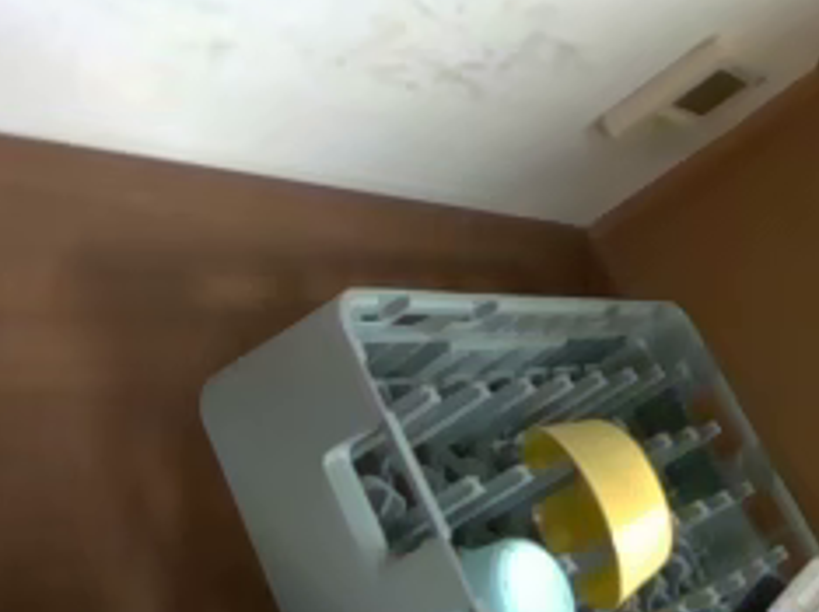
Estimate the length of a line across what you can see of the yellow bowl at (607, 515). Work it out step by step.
Actual size ≈ 10.5 cm
Edge pixels: (552, 426), (645, 582)
Apparent size = √((645 − 552)² + (582 − 426)²) = 182 px
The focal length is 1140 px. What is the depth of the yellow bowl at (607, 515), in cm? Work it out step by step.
Distance from the camera = focal length × actual size ÷ apparent size = 1140 × 10.5 ÷ 182 = 65.8 cm
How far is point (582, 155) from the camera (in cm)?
101.3
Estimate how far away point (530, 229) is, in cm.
109.1
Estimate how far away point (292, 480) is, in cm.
56.2
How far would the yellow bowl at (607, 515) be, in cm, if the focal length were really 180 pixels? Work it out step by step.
Distance from the camera = focal length × actual size ÷ apparent size = 180 × 10.5 ÷ 182 = 10.4 cm
